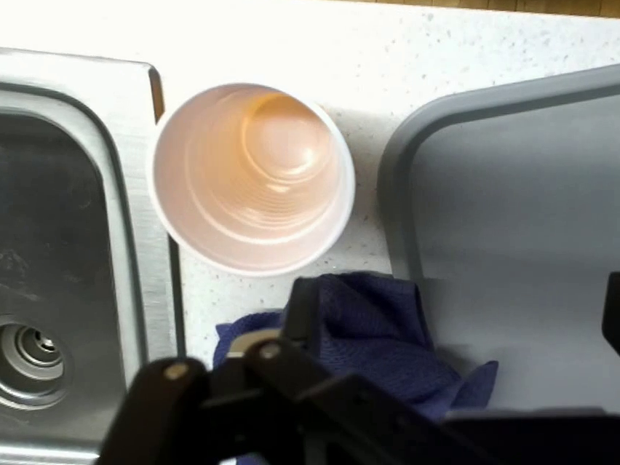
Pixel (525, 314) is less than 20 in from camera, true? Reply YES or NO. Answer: YES
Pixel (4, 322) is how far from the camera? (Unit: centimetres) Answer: 59.0 cm
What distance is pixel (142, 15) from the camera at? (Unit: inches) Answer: 13.3 in
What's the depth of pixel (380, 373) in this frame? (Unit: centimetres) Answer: 33.7 cm
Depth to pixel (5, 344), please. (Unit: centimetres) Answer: 62.8 cm
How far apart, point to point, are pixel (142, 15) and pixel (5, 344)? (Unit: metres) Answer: 0.454 m
